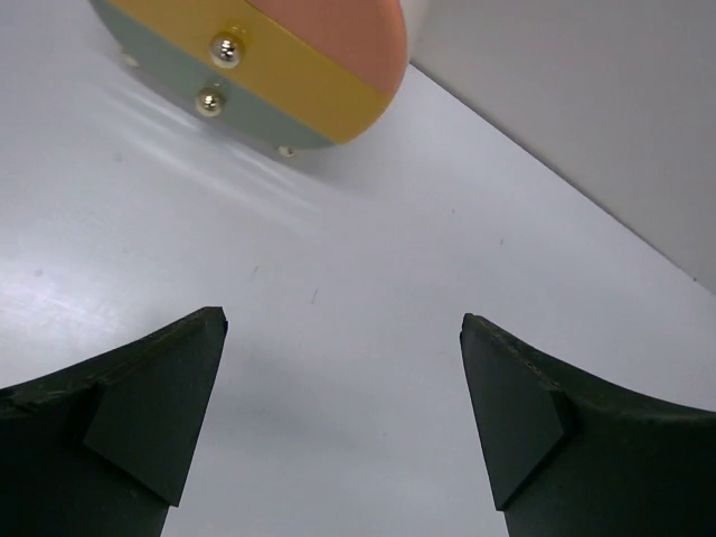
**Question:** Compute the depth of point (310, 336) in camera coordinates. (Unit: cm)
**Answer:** 43.2

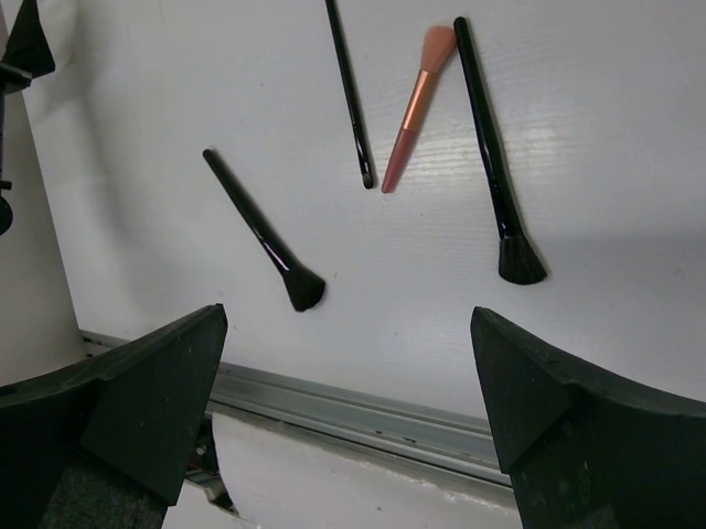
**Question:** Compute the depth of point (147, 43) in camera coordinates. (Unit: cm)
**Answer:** 45.3

